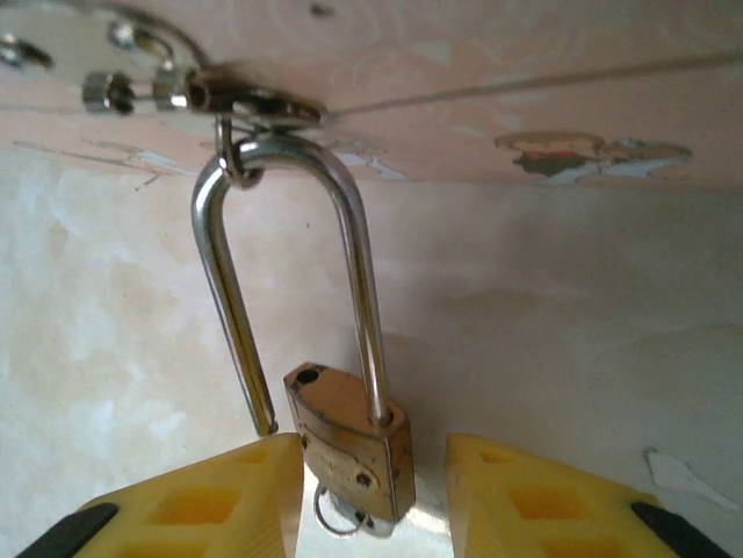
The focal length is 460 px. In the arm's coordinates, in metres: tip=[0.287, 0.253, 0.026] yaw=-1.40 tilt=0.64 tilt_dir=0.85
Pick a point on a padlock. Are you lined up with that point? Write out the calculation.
Padlock: pixel (350, 442)
Where the gripper would land if it went straight down: (374, 456)
Gap right in the picture ≈ -0.001 m
Gap up in the picture ≈ 0.005 m
Picture right, in the arm's axes = (cos(yaw), sin(yaw)) = (cos(-1.40), sin(-1.40)) = (0.170, -0.985)
Picture up, in the arm's axes = (-sin(yaw), cos(yaw)) = (0.985, 0.170)
Move = gap right × picture right + gap up × picture up = -0.001 × (0.170, -0.985) + 0.005 × (0.985, 0.170) = (0.005, 0.002) m
New position = tip + move = (0.287, 0.253) + (0.005, 0.002) = (0.292, 0.255) m
Distance to move = √(0.005² + 0.002²) = 0.005 m
Lined up (within 0.02 m)? 0.005 < 0.02, so yes
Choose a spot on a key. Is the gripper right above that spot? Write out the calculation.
Key: pixel (337, 516)
Where the gripper would land if it went straight down: (374, 456)
Gap right in the picture ≈ -0.018 m
Gap up in the picture ≈ -0.022 m
Picture right, in the arm's axes = (cos(yaw), sin(yaw)) = (cos(-1.40), sin(-1.40)) = (0.170, -0.985)
Picture up, in the arm's axes = (-sin(yaw), cos(yaw)) = (0.985, 0.170)
Move = gap right × picture right + gap up × picture up = -0.018 × (0.170, -0.985) + (-0.022) × (0.985, 0.170) = (-0.025, 0.014) m
New position = tip + move = (0.287, 0.253) + (-0.025, 0.014) = (0.262, 0.267) m
Distance to move = √((-0.025)² + 0.014²) = 0.029 m
Lined up (within 0.02 m)? 0.029 ≥ 0.02, so no
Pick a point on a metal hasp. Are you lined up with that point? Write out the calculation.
Metal hasp: pixel (249, 112)
Where the gripper would land if it went straight down: (374, 456)
Gap right in the picture ≈ 0.006 m, after correcting for the viewing angle (in raw pixels, the point is left of the landing spot)
Gap up in the picture ≈ 0.054 m
Picture right, in the arm's axes = (cos(yaw), sin(yaw)) = (cos(-1.40), sin(-1.40)) = (0.170, -0.985)
Picture up, in the arm's axes = (-sin(yaw), cos(yaw)) = (0.985, 0.170)
Move = gap right × picture right + gap up × picture up = 0.006 × (0.170, -0.985) + 0.054 × (0.985, 0.170) = (0.054, 0.003) m
New position = tip + move = (0.287, 0.253) + (0.054, 0.003) = (0.341, 0.256) m
Distance to move = √(0.054² + 0.003²) = 0.054 m
Lined up (within 0.02 m)? 0.054 ≥ 0.02, so no
